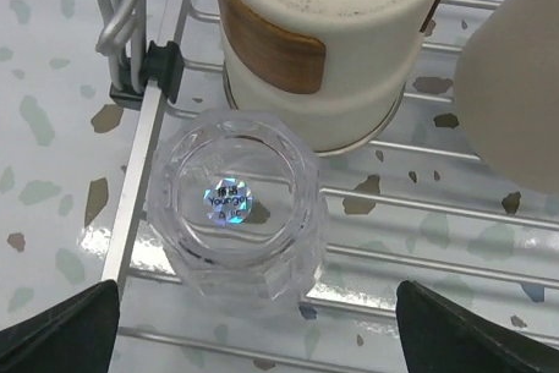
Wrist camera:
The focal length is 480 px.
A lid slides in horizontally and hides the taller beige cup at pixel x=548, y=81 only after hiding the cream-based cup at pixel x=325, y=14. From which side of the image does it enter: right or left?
left
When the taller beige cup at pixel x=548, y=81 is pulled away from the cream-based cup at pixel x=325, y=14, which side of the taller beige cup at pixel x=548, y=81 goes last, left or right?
left
